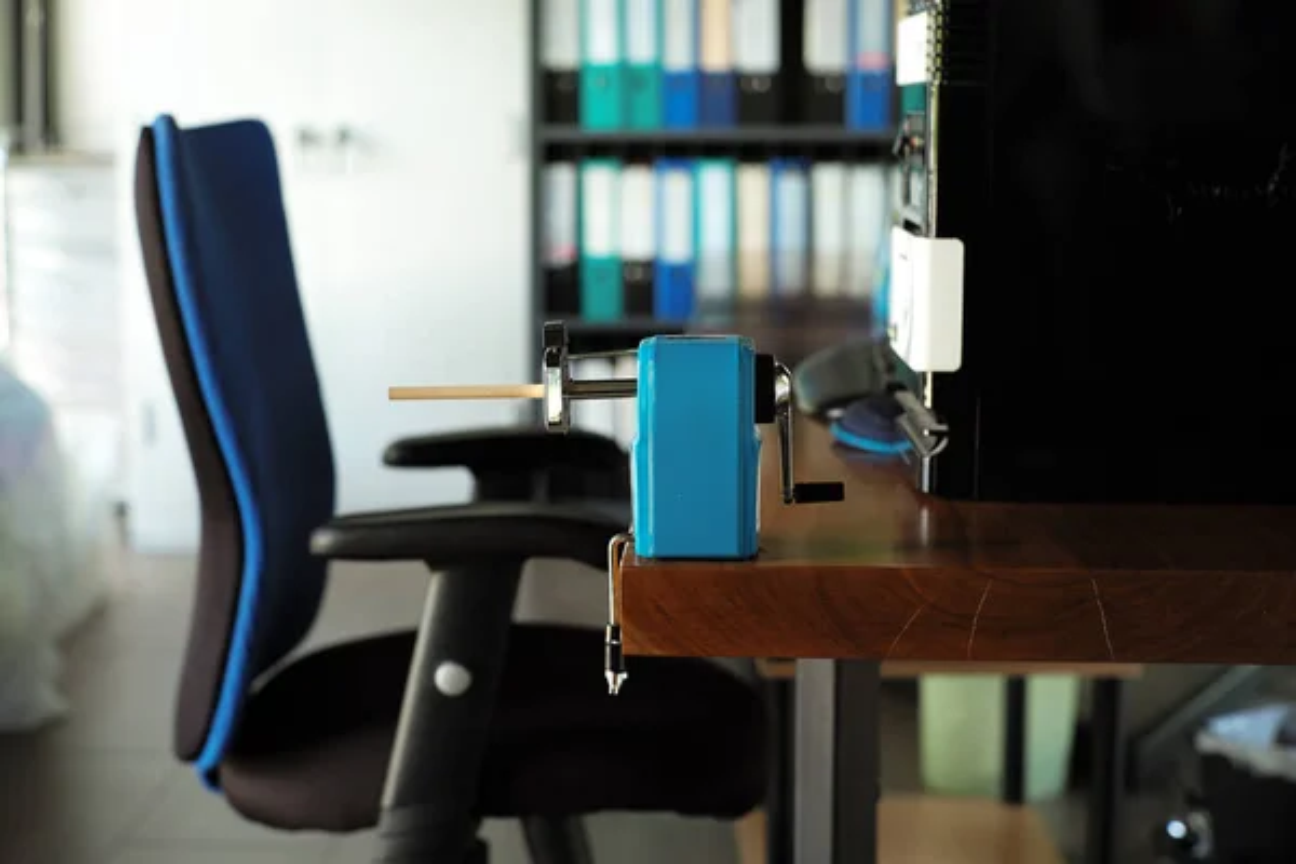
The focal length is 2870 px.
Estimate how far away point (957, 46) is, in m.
2.004
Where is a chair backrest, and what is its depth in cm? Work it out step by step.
Pixel: (234, 409)
Edges: (214, 778), (221, 124)
Span in pixels = sqrt((221 - 214)^2 + (778 - 124)^2) = 654 px
True span ≈ 54.2 cm
Depth = focal length * true span / span in pixels = 2870 * 54.2 / 654 = 237.9 cm
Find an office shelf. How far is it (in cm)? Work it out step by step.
Pixel: (718, 139)
Edges: (541, 135), (891, 139)
Span in pixels = sqrt((891 - 541)^2 + (139 - 135)^2) = 350 px
True span ≈ 60.4 cm
Depth = focal length * true span / span in pixels = 2870 * 60.4 / 350 = 495.3 cm
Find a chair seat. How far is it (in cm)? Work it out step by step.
Pixel: (528, 741)
Edges: (238, 737), (761, 733)
Span in pixels = sqrt((761 - 238)^2 + (737 - 733)^2) = 523 px
True span ≈ 43.0 cm
Depth = focal length * true span / span in pixels = 2870 * 43.0 / 523 = 236.0 cm
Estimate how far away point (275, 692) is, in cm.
248.5
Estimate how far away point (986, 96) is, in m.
2.006
